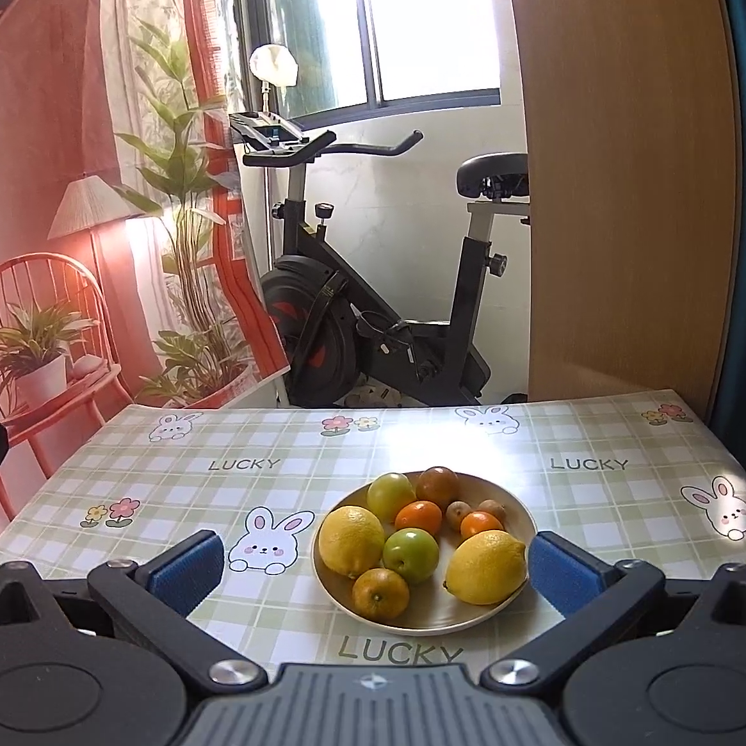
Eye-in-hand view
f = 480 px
<question>Would the lemon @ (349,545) have to shift right in the image to move horizontally toward the yellow-green fruit @ (488,562)?</question>
<answer>yes</answer>
<question>Shifting the lemon which way, left or right in the camera view, would widen the horizontal gap between it and the yellow-green fruit @ (488,562)?</question>
<answer>left</answer>
